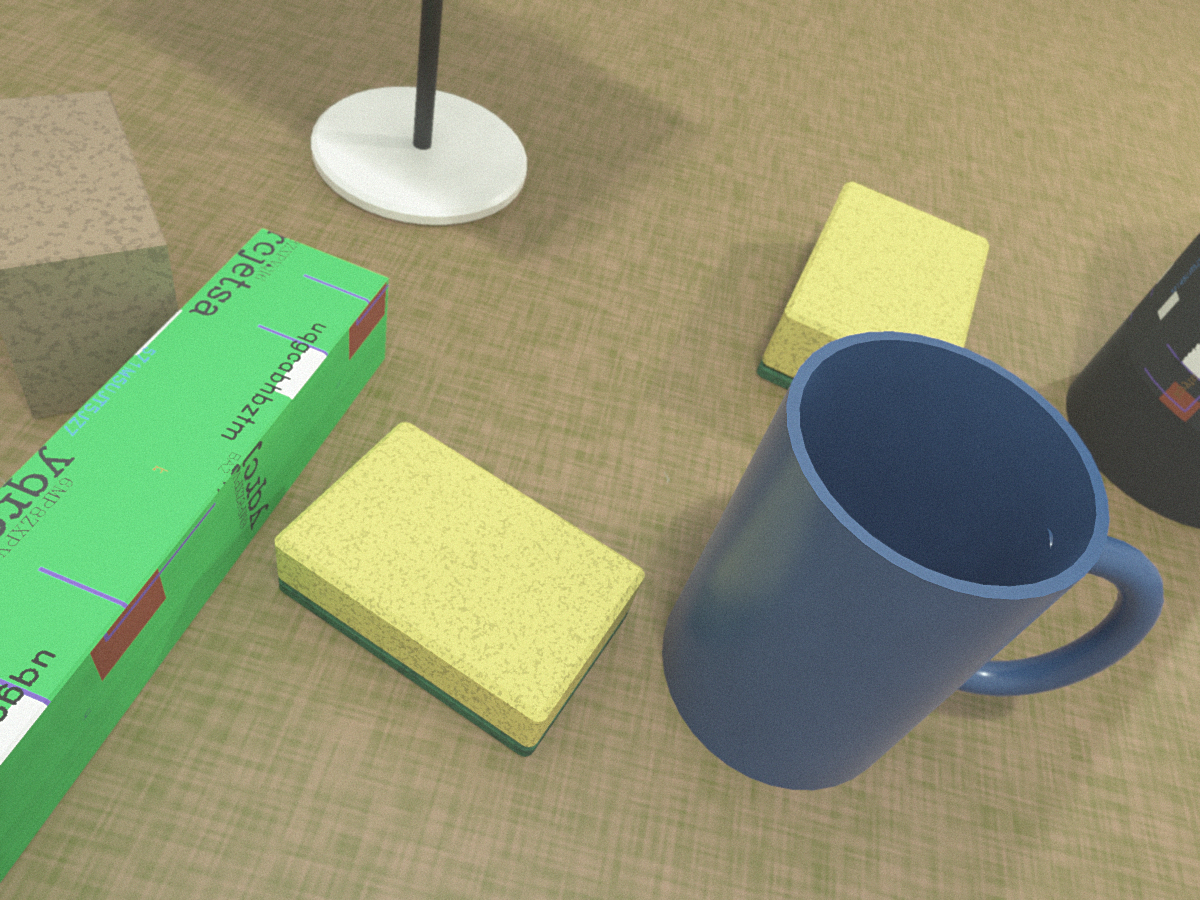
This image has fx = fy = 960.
### Give me the direct distance from the mug at 862,623 to the sponge at 877,280. (in mm)
199 mm

### Give the 3D distance separating point 190,621 and point 414,552. (in mm)
64 mm

### Going by depth from the camera, is point 233,766 the nearer one relative to the mug at 862,623? Yes or no?
no

### The sponge at 877,280 is how far from the camera? (in mm)
369 mm

### Range to point 504,178? (in mm)
405 mm

